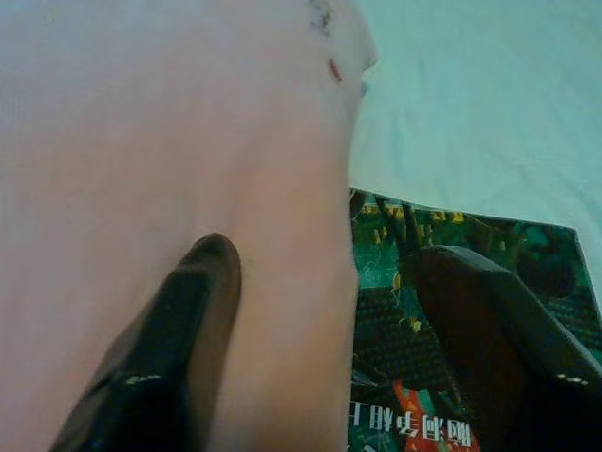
Which is the more faraway one, point (417, 291) or point (588, 99)?
Point (588, 99)

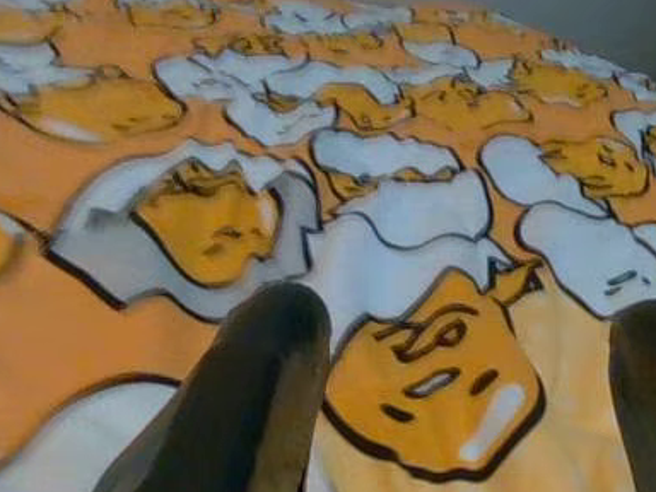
Which is the more faraway one, point (306, 134) or point (193, 231)?
Point (306, 134)

